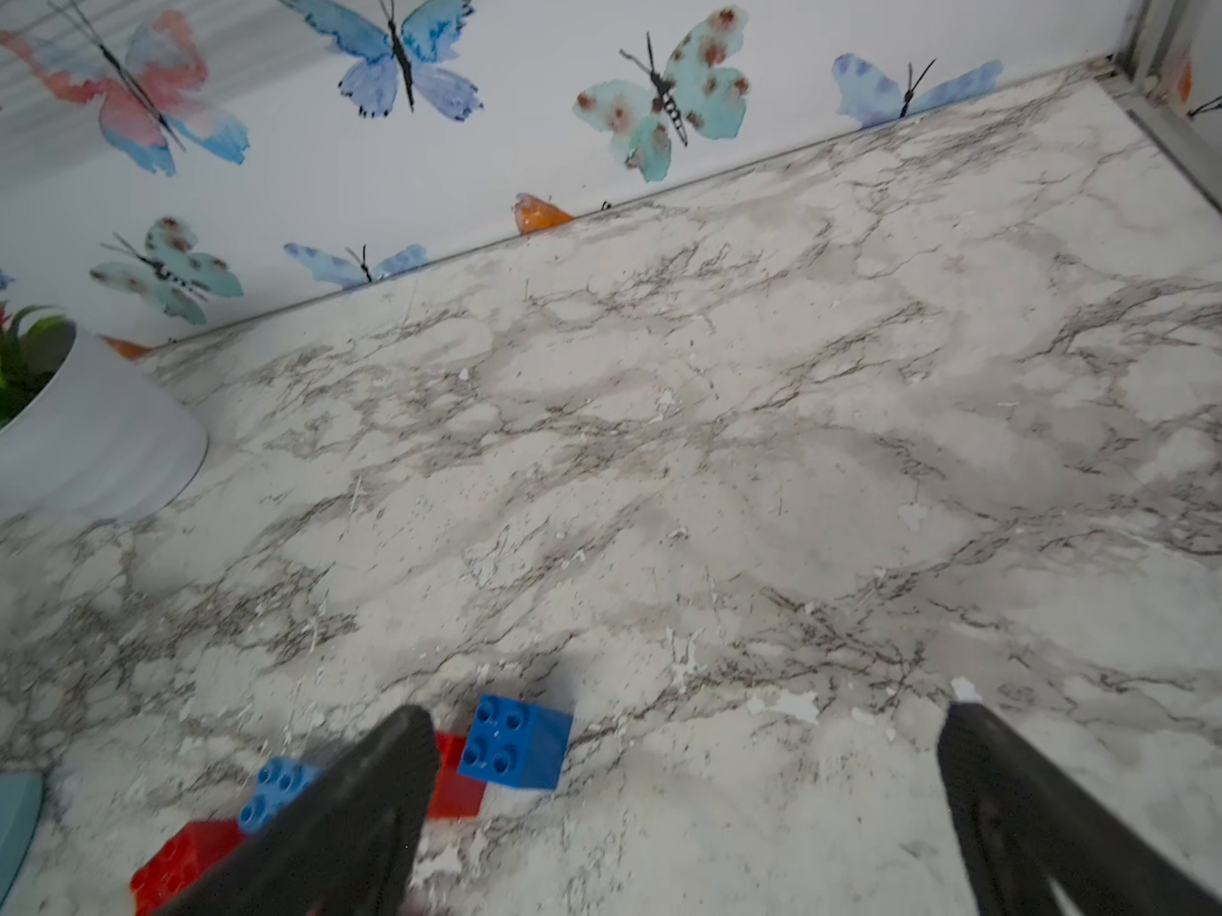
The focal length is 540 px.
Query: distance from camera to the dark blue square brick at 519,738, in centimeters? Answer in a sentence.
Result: The distance between the lens and the dark blue square brick at 519,738 is 23.9 centimeters.
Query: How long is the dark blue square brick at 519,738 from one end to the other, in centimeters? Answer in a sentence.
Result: Taking its longest dimension, the dark blue square brick at 519,738 measures about 4.5 centimeters.
